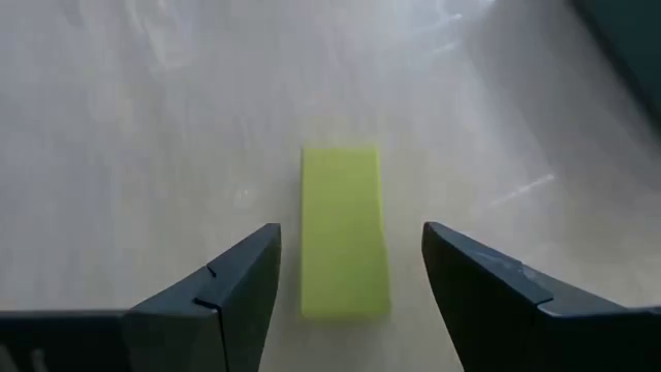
Q1. Pixel 583,309 nearer to the lens than the lime bar at pixel 343,229? Answer yes or no.
A1. Yes

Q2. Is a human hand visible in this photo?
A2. No, there is no human hand in view.

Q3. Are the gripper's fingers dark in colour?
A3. Yes, they're dark.

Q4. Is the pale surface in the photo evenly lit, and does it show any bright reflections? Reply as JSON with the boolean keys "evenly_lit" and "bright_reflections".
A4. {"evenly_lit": false, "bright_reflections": true}

